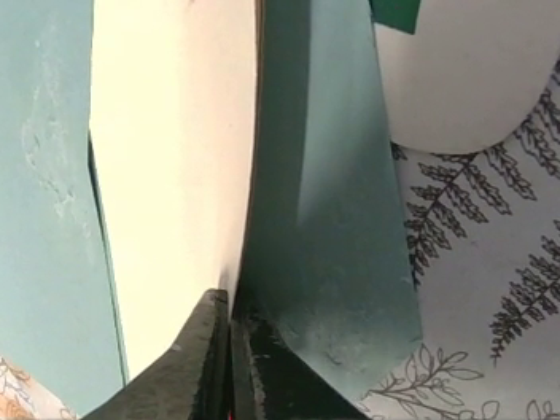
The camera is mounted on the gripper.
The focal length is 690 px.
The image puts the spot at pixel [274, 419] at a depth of 0.080 m.
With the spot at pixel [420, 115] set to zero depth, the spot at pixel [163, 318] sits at 0.061 m.
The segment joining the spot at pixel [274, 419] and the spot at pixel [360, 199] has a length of 0.049 m.
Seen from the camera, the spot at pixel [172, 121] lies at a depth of 0.136 m.
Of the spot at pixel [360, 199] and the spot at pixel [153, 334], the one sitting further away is the spot at pixel [153, 334].
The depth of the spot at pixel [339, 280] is 0.129 m.
